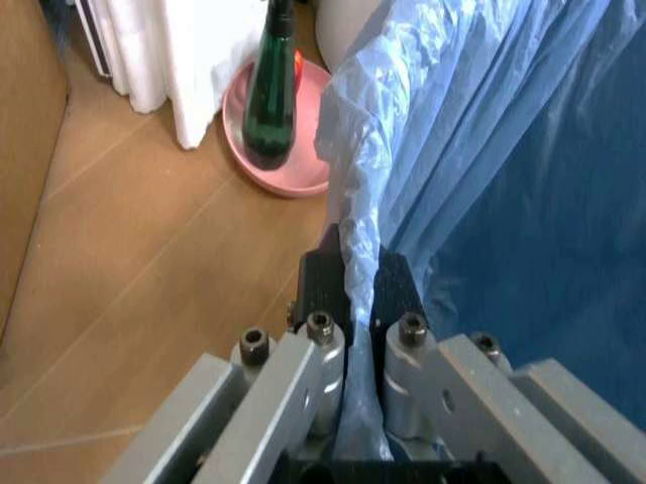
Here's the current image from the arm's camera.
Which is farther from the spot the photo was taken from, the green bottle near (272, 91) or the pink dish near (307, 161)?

pink dish

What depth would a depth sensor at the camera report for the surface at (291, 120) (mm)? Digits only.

462

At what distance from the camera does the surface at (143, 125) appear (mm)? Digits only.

478

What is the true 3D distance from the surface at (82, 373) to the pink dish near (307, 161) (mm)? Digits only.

355

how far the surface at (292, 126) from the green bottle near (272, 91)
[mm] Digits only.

58

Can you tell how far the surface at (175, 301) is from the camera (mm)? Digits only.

403

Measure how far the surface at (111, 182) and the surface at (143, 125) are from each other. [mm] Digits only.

82

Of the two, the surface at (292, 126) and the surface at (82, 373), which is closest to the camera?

surface at (82, 373)

